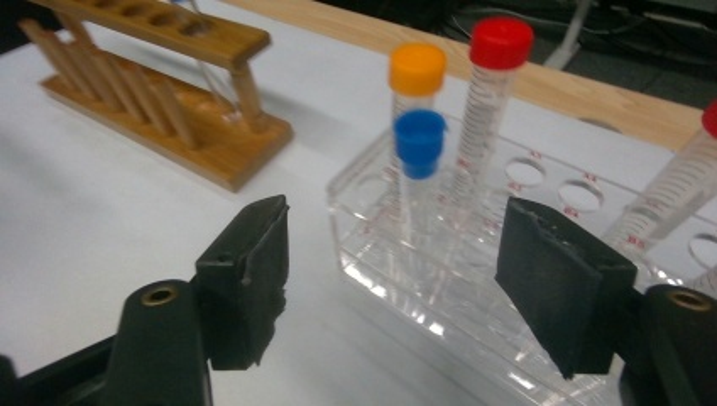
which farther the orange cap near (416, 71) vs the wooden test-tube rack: the wooden test-tube rack
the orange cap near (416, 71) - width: 0.019m
